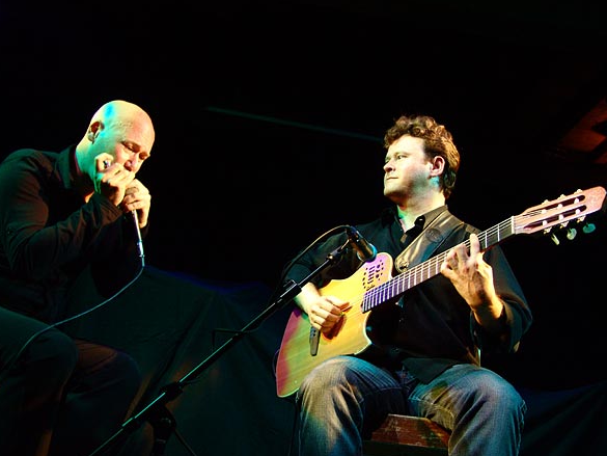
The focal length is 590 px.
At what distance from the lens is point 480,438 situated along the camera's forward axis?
2218 millimetres

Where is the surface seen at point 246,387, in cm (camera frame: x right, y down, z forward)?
(-38, 105, 392)

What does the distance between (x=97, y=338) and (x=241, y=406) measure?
109 cm

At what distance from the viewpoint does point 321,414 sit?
242 centimetres

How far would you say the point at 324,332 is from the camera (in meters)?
3.09

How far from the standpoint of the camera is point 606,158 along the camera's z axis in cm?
468

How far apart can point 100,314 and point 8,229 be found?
4.60ft

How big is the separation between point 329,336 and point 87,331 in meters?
1.87

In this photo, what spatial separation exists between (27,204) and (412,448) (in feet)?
7.04

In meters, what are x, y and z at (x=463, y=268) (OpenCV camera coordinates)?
(0.69, 0.17, 2.56)

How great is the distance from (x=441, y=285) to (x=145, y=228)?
1716 millimetres

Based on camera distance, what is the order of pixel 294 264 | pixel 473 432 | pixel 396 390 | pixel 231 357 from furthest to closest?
pixel 231 357, pixel 294 264, pixel 396 390, pixel 473 432

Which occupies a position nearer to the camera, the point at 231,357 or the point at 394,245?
the point at 394,245

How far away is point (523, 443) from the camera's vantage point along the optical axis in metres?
3.72

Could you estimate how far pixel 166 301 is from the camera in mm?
4191

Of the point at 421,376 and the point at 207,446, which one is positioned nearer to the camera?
the point at 421,376

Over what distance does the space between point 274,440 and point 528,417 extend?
1627 millimetres

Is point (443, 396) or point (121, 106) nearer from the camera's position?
point (443, 396)

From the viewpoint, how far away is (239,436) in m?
3.75

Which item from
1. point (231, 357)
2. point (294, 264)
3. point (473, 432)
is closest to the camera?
point (473, 432)

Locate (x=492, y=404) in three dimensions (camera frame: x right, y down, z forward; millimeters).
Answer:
(725, 677, 2277)

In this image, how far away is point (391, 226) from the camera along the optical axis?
11.4 feet

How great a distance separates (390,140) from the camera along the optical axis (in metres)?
3.78
